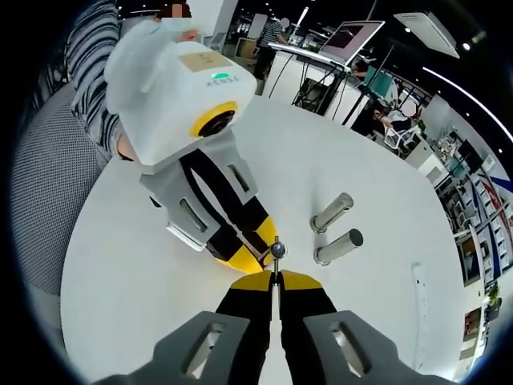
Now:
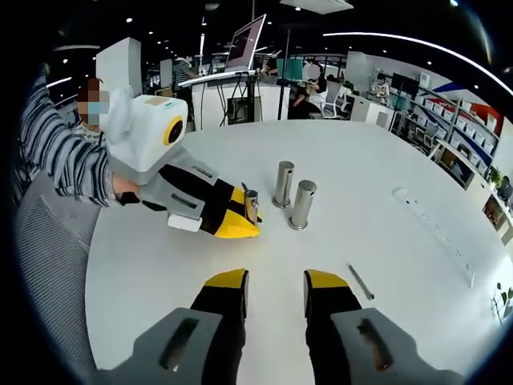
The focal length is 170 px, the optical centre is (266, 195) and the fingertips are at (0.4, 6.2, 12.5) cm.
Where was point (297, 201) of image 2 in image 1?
[336, 243]
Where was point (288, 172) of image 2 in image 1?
[344, 208]
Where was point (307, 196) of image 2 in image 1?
[349, 246]
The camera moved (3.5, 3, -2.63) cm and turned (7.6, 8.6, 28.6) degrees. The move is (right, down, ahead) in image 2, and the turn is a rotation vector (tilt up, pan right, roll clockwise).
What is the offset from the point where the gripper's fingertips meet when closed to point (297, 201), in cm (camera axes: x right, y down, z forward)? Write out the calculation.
Same point in image 1: (336, 243)
Lens distortion: too large to triangulate
Estimated depth: about 19.3 cm
Right of the camera = (x - centre x) * depth / focal length = (297 - 266) * 19.3 / 170 = 3.5 cm
Down from the camera = (y - centre y) * depth / focal length = (201 - 195) * 19.3 / 170 = 0.7 cm
From the fingertips = (right, down, depth) - fingertips = (3.5, 0.7, 19.3) - (0.4, 6.2, 12.5) = (3.1, -5.5, 6.8) cm
Would the fingertips close on that exact spot? no
